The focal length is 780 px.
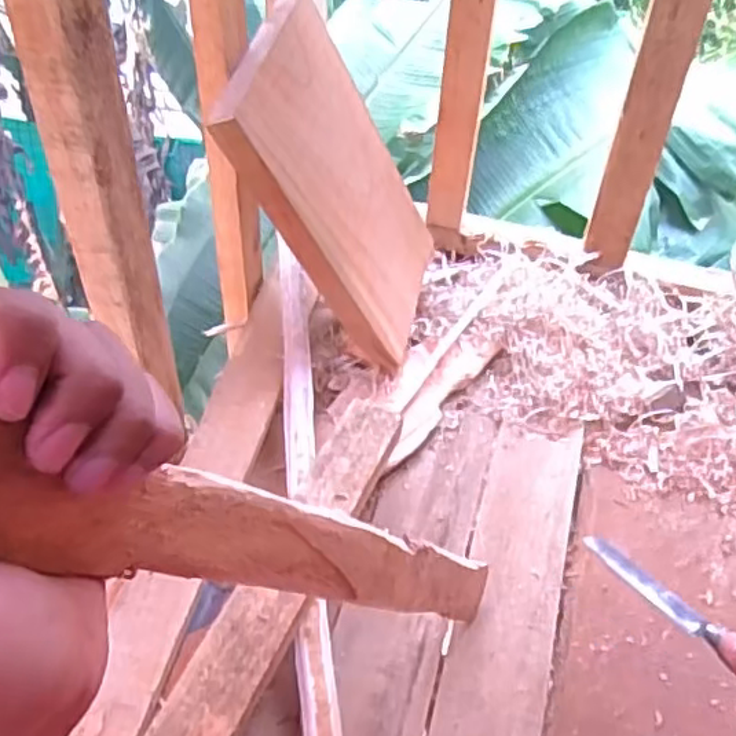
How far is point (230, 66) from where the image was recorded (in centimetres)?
66.4

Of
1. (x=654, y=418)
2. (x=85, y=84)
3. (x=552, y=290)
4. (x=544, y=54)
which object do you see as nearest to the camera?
(x=85, y=84)

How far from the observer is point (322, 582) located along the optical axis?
0.379m

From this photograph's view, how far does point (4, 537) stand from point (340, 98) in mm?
657

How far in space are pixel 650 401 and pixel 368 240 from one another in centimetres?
34.2

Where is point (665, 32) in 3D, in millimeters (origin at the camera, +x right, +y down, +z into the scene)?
(293, -331, 766)

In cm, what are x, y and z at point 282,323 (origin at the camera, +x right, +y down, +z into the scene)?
(-8.7, -4.5, 79.4)

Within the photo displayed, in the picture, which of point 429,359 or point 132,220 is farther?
point 429,359

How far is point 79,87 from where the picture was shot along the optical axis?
469 mm

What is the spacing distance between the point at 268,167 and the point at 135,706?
1.370 ft

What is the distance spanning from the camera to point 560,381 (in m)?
0.833

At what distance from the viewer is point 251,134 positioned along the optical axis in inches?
24.56

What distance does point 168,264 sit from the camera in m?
1.990

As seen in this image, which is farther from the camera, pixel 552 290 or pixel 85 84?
pixel 552 290

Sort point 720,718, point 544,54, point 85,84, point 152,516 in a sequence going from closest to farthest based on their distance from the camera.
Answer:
point 152,516 → point 85,84 → point 720,718 → point 544,54

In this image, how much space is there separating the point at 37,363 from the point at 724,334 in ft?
2.800

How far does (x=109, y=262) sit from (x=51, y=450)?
39.5cm

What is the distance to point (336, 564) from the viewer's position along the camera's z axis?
0.382m

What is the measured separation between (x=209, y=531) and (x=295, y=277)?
1.829 feet

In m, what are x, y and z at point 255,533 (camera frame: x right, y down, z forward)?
(-0.044, 0.064, 0.304)

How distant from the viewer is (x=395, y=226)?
853 millimetres

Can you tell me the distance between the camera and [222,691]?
534 millimetres
